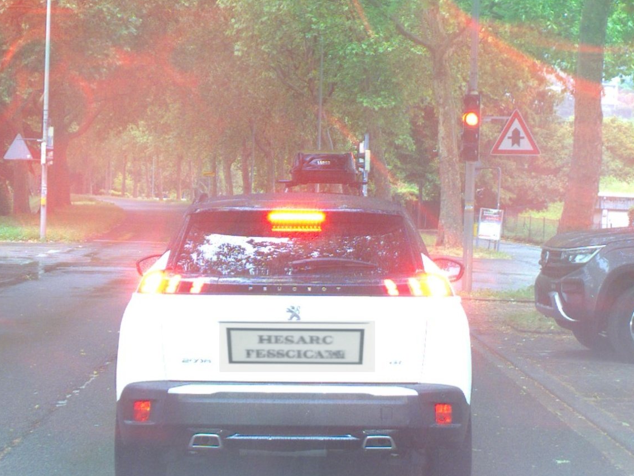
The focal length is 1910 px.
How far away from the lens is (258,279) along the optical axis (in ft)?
29.3

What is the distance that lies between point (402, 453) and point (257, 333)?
0.88m

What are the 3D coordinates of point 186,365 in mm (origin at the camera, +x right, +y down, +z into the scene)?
(-613, 592, 8979)

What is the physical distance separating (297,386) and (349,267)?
60 cm

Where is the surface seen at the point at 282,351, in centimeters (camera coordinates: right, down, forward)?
(-16, 52, 889)

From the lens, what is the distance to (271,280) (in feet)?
29.4

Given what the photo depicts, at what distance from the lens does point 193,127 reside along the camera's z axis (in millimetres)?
8970

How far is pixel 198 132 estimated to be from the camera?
9068mm

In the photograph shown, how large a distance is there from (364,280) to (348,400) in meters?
0.56

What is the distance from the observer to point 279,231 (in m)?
9.05

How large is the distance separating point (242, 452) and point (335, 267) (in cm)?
97

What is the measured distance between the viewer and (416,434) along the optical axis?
8.94 m

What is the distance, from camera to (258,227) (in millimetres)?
8981

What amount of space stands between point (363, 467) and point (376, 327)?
0.66 meters

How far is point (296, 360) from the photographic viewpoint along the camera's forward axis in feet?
29.2

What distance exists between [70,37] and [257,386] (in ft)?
168

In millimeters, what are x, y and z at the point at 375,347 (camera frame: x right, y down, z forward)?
(275, 508, 8955)

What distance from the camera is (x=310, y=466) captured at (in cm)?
895
